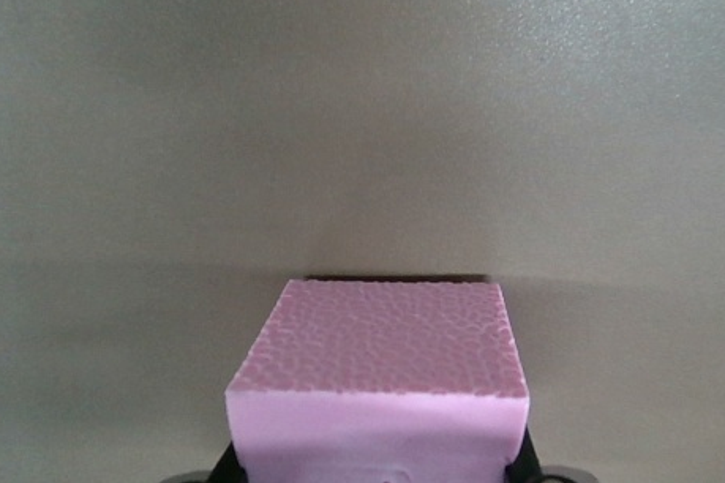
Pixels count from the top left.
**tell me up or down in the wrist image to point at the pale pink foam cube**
up

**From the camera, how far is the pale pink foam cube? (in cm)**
roughly 12.0 centimetres

